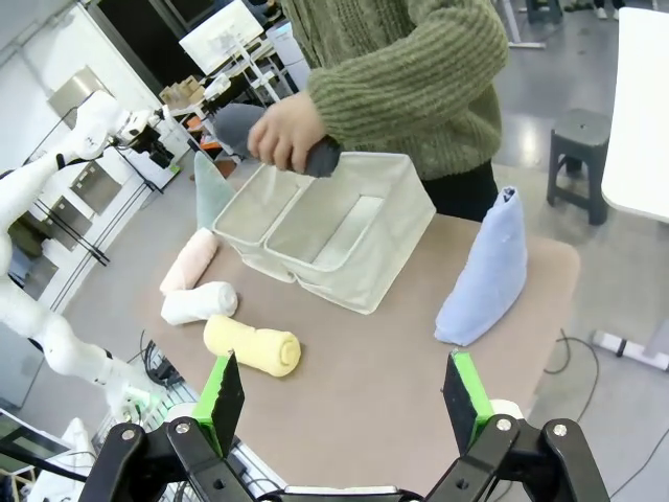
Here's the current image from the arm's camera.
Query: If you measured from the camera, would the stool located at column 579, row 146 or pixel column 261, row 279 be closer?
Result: pixel column 261, row 279
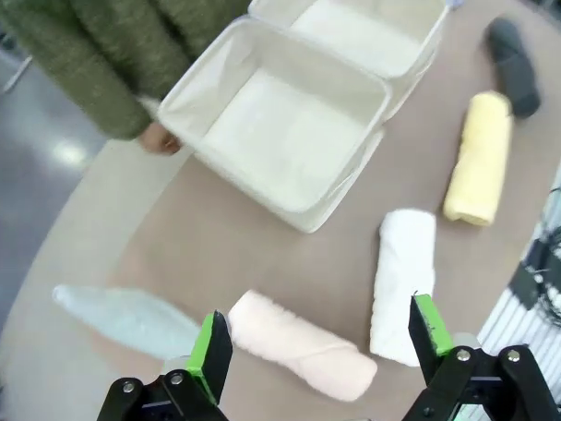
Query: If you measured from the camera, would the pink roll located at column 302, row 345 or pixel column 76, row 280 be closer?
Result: pink roll located at column 302, row 345
